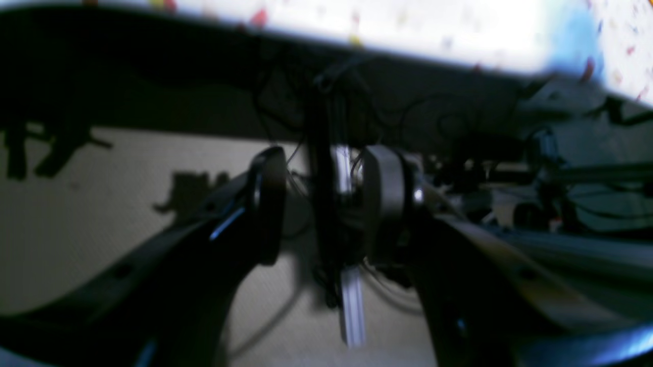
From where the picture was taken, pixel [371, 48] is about 17.3 cm away.
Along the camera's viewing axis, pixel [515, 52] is 19.7 cm out.
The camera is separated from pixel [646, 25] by 23.1 cm.
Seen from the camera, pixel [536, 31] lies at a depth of 20.2 cm.
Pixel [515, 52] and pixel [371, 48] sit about 11.0 cm from each other.
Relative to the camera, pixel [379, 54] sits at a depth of 17.7 cm.
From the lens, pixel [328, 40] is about 16.8 cm away.
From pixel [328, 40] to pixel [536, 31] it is 15.9 cm.
